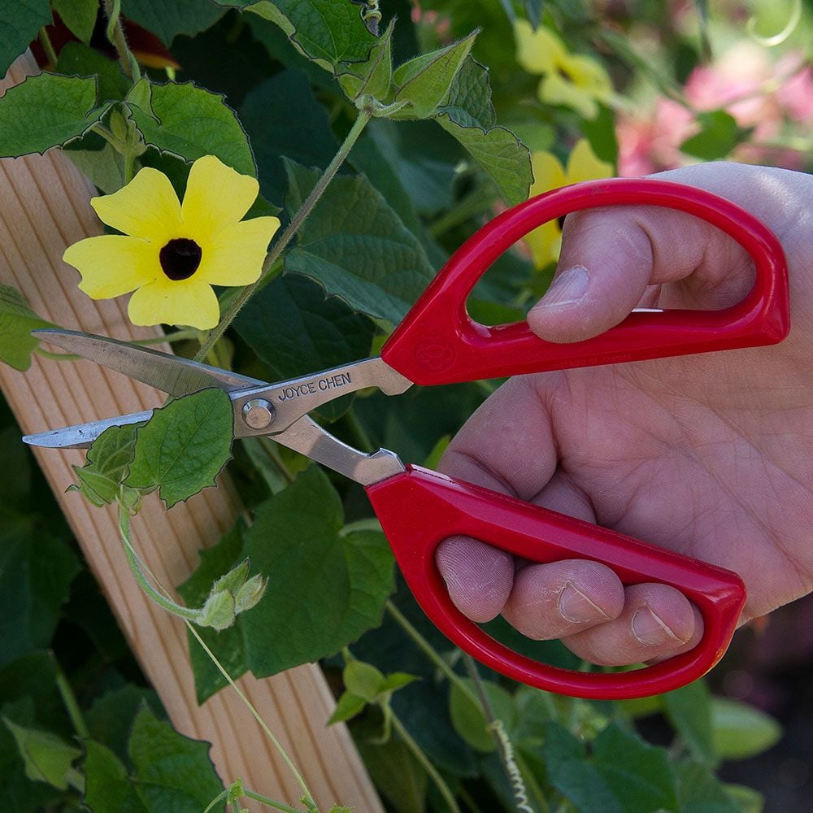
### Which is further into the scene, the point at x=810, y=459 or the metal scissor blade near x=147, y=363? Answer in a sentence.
The point at x=810, y=459, it's more distant.

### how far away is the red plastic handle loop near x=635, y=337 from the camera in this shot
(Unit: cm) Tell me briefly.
Looks like 31.4 cm.

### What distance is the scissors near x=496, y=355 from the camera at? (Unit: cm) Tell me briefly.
Somewhere near 31.3 cm.

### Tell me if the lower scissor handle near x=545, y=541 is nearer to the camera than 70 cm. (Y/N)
Y.

